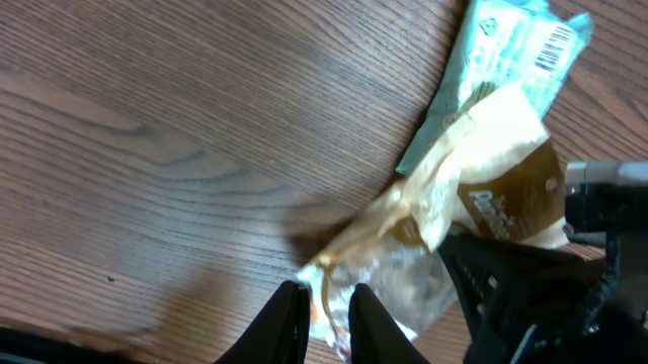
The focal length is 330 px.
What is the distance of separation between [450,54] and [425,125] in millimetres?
48

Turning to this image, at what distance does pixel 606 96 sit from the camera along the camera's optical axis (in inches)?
9.07

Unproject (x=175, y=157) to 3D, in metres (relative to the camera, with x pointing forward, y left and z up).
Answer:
(0.222, 0.101, 0.017)

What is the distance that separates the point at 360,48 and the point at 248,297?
20.8 cm

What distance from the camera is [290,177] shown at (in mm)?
234

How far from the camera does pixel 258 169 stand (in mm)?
230

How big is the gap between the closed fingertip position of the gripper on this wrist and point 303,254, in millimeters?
164

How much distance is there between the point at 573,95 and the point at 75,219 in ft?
1.191

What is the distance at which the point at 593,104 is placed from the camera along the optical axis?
0.232 meters

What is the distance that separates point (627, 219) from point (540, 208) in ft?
0.240

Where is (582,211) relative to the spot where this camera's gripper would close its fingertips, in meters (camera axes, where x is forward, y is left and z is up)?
(0.052, -0.117, 0.021)

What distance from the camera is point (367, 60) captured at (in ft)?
0.686

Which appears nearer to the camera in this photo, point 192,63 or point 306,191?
point 192,63

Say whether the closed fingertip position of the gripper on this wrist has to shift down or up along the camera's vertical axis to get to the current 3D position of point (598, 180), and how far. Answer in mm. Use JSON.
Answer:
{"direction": "up", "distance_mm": 35}

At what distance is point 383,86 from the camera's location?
0.708 feet

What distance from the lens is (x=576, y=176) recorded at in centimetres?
15.1

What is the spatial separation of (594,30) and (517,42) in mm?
69

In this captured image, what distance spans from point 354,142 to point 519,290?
0.130 m

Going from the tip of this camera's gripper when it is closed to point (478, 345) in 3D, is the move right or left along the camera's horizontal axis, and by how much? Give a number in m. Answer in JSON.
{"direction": "right", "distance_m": 0.084}

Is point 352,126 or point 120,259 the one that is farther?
point 120,259

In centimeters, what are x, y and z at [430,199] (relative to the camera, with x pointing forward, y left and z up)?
(22.0, -7.0, -1.1)

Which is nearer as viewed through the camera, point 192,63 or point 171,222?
point 192,63

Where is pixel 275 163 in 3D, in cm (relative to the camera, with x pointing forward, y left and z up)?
(22.9, 3.4, 1.4)

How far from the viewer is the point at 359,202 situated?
0.245 metres

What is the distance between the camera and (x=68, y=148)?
0.214 m
